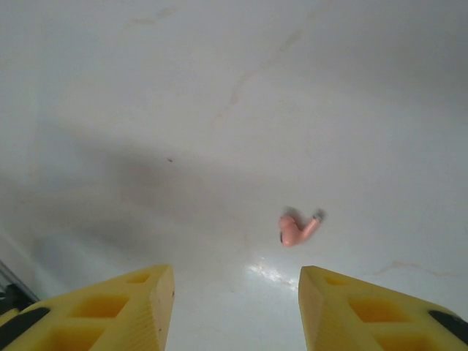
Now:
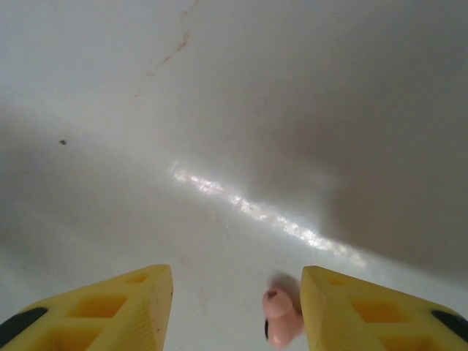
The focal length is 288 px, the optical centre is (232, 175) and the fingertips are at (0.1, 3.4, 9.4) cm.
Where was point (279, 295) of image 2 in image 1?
[287, 216]
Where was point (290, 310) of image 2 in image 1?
[293, 222]
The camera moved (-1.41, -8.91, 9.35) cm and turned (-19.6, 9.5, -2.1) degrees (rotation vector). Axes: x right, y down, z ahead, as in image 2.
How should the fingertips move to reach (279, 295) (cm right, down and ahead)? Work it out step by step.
In image 1: (287, 216)
Lens distortion: small
Without the rotation = (287, 216) rotated by (19.6, -9.5, 2.1) degrees = (239, 117)
Parallax in y = 117 - 295 = -178 px
Pixels from centre = 117 - 175 = -58 px
Depth = (focal length × move down - pixels from centre × move ahead) / parallax = (288 × (-8.91) - (-58) × 9.35) / (-178) = (-2566.08 - (-542.3)) / (-178) = -2023.78 / (-178) = 11.4 cm
Right of the camera = (x - centre x) × depth / focal length = (279 - 232) × 11.4 / 288 = 1.9 cm
Down from the camera = (y - centre y) × depth / focal length = (295 - 175) × 11.4 / 288 = 4.8 cm
From the fingertips = (right, down, depth) - fingertips = (1.9, 4.8, 11.4) - (0.1, 3.4, 9.4) = (1.8, 1.4, 2.0) cm
If I closed now, would that point be between the fingertips? no
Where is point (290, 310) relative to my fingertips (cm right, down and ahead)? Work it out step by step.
In image 1: (293, 222)
Lens distortion: small
Without the rotation = (293, 222) rotated by (19.6, -9.5, 2.1) degrees = (244, 124)
Parallax in y = 124 - 310 = -186 px
Pixels from centre = 124 - 175 = -51 px
Depth = (focal length × move down - pixels from centre × move ahead) / parallax = (288 × (-8.91) - (-51) × 9.35) / (-186) = (-2566.08 - (-476.85)) / (-186) = -2089.23 / (-186) = 11.2 cm
Right of the camera = (x - centre x) × depth / focal length = (290 - 232) × 11.2 / 288 = 2.3 cm
Down from the camera = (y - centre y) × depth / focal length = (310 - 175) × 11.2 / 288 = 5.2 cm
From the fingertips = (right, down, depth) - fingertips = (2.3, 5.2, 11.2) - (0.1, 3.4, 9.4) = (2.2, 1.8, 1.8) cm
If I closed now, would that point be between the fingertips? no
